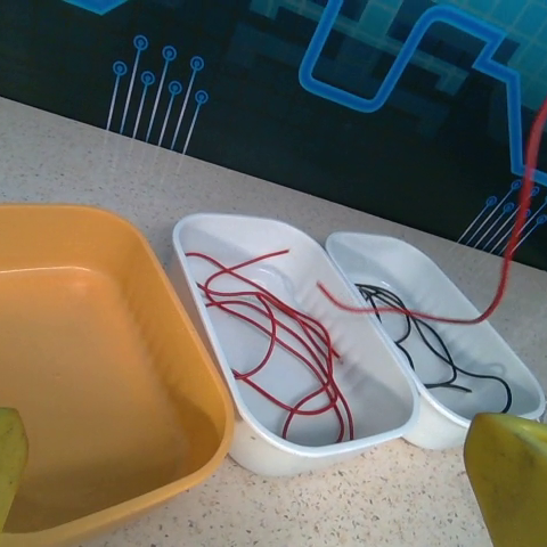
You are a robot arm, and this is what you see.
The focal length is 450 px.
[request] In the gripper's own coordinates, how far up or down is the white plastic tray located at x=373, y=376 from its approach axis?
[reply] 18.3 centimetres down.
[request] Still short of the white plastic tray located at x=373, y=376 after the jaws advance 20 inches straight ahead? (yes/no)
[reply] No.
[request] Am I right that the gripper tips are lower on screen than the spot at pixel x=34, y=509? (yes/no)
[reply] No.
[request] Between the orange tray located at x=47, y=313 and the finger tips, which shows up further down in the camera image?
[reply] The finger tips.
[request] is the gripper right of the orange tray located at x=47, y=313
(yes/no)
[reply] Yes.
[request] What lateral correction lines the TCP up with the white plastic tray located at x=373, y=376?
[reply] 11.2 centimetres right.
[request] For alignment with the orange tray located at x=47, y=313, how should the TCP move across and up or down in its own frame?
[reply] 15.7 centimetres left, 11.6 centimetres down.
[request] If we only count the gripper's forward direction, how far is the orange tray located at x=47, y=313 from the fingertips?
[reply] 22.8 centimetres.
